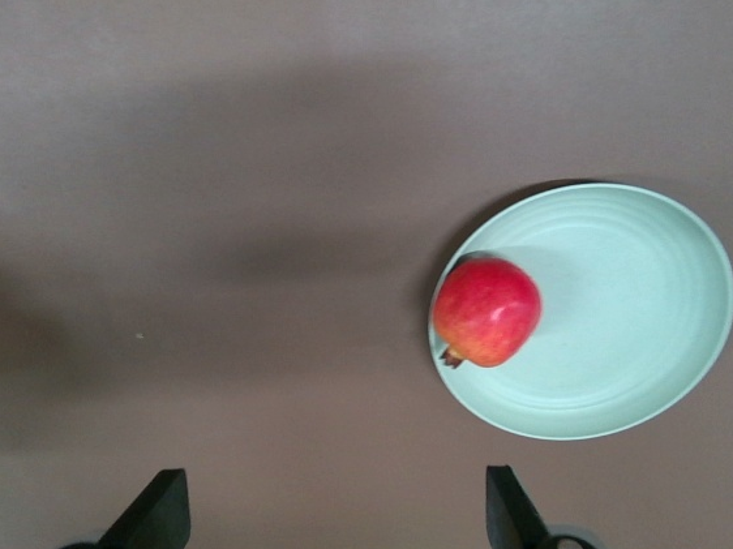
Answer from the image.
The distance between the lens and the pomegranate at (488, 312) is 338 mm.
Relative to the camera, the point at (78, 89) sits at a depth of 376 mm.
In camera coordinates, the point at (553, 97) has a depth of 345 mm.
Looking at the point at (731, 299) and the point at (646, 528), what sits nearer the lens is the point at (731, 299).
